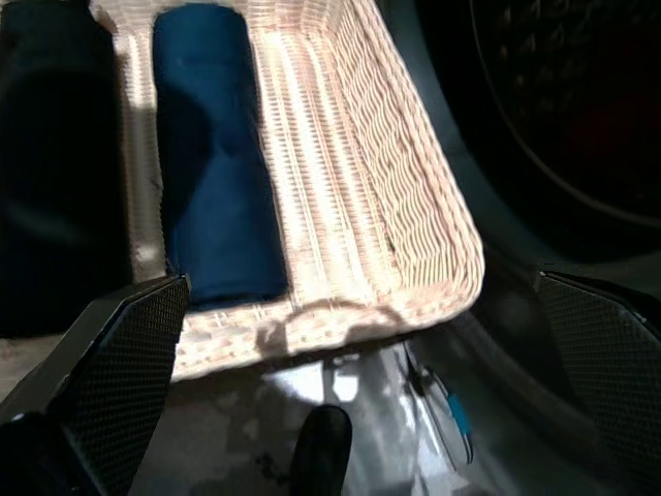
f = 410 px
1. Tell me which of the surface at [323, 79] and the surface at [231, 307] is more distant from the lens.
surface at [323, 79]
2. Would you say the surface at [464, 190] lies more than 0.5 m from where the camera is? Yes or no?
No.
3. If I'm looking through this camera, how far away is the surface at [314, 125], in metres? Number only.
0.344
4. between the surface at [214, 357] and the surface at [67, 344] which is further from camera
surface at [214, 357]
